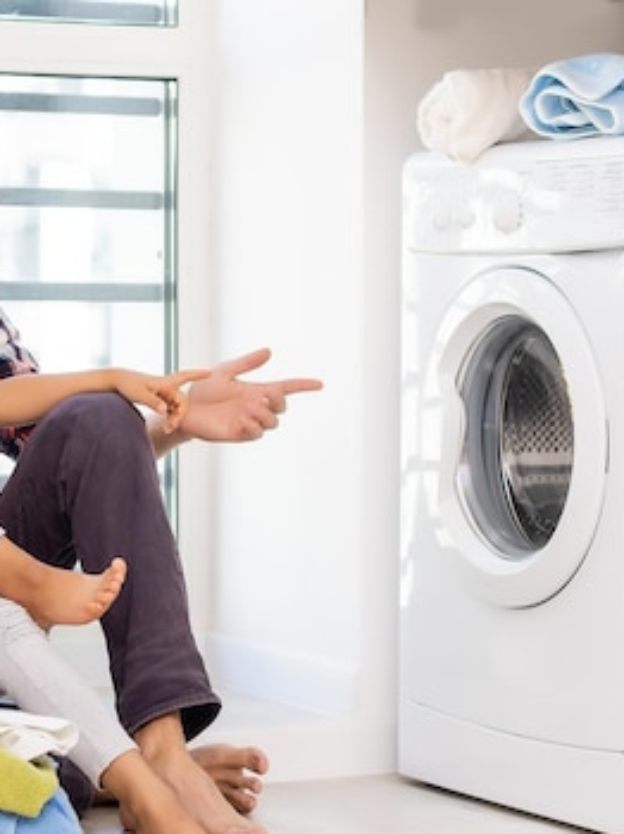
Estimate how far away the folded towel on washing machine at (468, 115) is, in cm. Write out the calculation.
Edge pixels: (416, 129), (527, 129)
Real size ≈ 14.0 cm
Size in the image = 527 - 416 = 111 px
Focal length ≈ 2130 px
Distance = focal length * real size / size in the image = 2130 * 14.0 / 111 = 268.6 cm
